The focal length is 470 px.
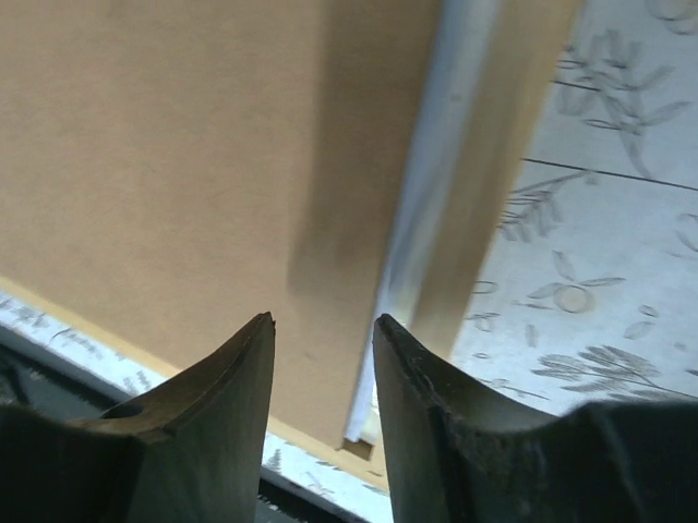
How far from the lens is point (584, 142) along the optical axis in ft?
0.39

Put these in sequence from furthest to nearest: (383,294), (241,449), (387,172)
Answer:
(383,294) > (387,172) > (241,449)

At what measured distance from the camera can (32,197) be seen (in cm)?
20.4

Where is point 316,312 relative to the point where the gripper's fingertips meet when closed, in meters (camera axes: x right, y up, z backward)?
(-0.003, 0.002, -0.019)

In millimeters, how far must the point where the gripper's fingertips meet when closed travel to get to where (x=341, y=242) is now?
27

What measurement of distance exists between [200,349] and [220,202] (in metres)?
0.08

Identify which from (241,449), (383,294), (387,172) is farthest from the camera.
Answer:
(383,294)

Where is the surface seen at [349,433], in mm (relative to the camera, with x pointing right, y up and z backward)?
(0, -74, -203)

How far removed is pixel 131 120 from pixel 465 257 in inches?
4.83

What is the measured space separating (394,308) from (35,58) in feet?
0.52

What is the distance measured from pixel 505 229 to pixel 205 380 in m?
0.09

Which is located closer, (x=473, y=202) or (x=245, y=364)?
(x=245, y=364)

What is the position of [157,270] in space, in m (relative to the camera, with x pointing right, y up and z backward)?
(-0.080, -0.004, -0.193)

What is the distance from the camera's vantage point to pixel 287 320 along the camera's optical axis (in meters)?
0.18

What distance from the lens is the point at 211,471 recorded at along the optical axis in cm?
7.0

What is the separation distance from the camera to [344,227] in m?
0.15

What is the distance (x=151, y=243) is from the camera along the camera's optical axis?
187 mm

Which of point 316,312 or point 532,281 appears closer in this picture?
point 532,281

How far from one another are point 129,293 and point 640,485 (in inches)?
8.38

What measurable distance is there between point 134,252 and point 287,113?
10.0 cm

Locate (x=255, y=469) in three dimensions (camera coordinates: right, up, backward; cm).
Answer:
(-2.2, -5.0, -11.0)

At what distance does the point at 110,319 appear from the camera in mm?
225

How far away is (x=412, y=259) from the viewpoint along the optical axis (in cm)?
15.0

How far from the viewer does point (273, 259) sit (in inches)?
6.48

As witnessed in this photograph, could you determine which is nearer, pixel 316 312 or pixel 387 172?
pixel 387 172

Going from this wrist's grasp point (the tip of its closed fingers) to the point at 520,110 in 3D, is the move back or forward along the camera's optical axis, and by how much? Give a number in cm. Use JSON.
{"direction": "back", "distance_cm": 2.9}

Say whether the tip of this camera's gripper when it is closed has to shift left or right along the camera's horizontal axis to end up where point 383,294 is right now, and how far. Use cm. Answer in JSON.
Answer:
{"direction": "right", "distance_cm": 2.0}
